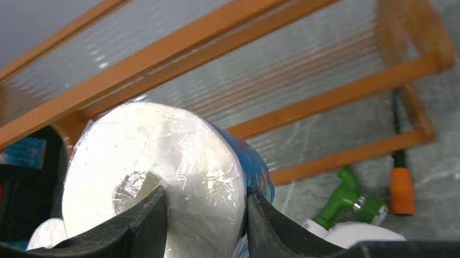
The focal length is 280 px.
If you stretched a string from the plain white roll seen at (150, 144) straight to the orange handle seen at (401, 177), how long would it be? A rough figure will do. 37 centimeters
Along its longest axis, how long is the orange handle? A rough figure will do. 6 centimeters
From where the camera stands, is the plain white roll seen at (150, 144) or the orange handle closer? The plain white roll
